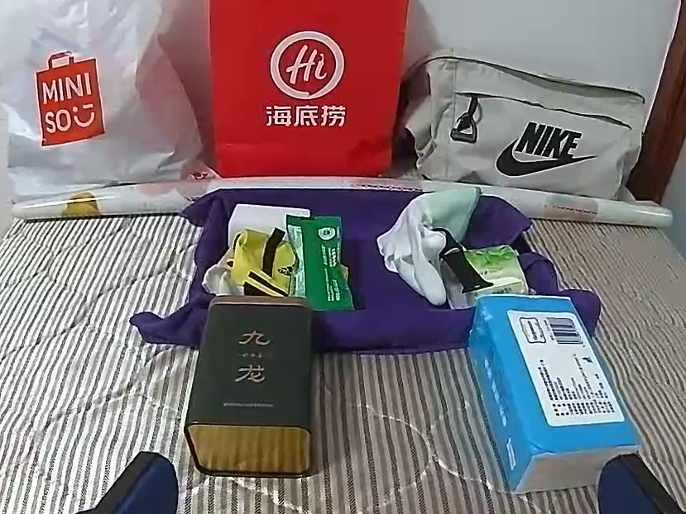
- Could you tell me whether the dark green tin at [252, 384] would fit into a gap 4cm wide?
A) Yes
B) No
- B) No
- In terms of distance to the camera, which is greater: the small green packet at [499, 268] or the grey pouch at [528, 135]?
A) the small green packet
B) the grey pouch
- B) the grey pouch
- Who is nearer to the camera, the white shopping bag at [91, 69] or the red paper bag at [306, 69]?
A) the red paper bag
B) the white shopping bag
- B) the white shopping bag
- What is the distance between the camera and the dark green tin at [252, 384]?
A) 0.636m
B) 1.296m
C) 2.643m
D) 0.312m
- D) 0.312m
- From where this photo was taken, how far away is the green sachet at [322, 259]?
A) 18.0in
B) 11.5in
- A) 18.0in
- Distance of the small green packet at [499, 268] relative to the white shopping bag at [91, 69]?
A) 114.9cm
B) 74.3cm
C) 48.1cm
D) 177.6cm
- C) 48.1cm
